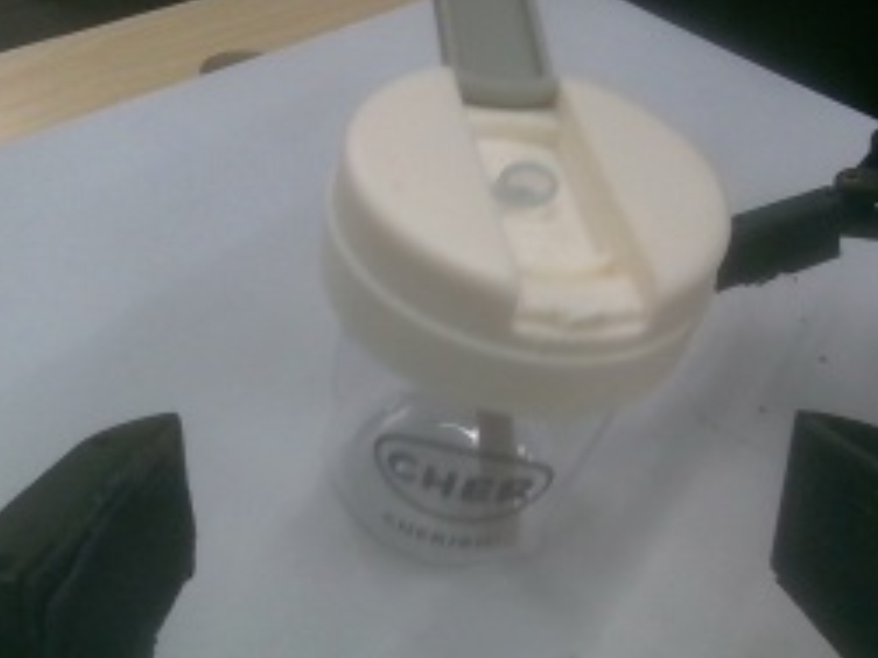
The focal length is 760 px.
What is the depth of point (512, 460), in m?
0.17
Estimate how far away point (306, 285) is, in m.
0.29
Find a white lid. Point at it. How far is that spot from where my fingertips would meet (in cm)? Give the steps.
Where the fingertips would meet: at (474, 457), depth: about 11.4 cm
White lid: at (529, 222), depth: about 14.2 cm
Ahead = object depth - fingertip depth = 14.2 - 11.4 = 2.8 cm
Right of the fingertips: about 1.3 cm
Down from the fingertips: about -4.2 cm
Straight-line distance = sqrt(ahead^2 + right^2 + down^2) = sqrt(2.8^2 + 1.3^2 + (-4.2)^2) = 5.2 cm
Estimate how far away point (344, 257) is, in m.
0.14
